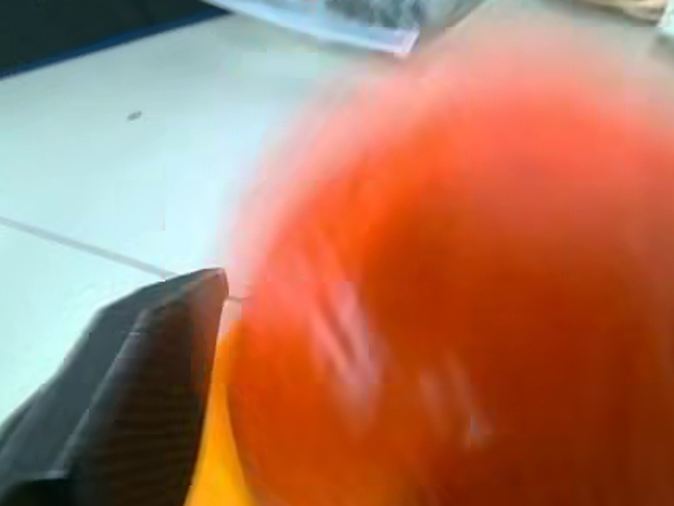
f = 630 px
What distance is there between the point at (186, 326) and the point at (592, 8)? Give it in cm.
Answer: They're about 25.6 cm apart.
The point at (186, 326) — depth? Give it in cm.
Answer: 8.1 cm.
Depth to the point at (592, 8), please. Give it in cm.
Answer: Maybe 26.8 cm.
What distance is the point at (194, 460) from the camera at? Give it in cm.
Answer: The point at (194, 460) sits about 8.1 cm away.
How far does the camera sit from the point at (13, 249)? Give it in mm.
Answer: Maybe 269 mm.
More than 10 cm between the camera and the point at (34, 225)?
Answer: Yes
